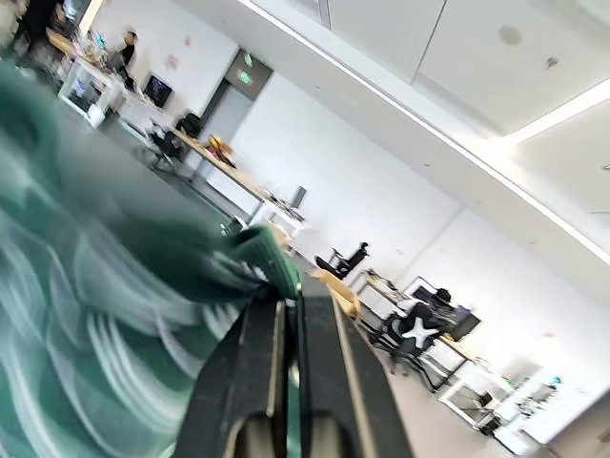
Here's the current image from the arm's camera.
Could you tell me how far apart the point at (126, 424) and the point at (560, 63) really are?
Around 104.5 in.
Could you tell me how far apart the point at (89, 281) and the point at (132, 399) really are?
Around 1.9 in.
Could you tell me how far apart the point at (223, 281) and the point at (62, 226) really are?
Around 2.9 in.
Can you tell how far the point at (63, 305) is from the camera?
Around 4.3 in.
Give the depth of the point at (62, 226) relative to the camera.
Around 4.5 in.
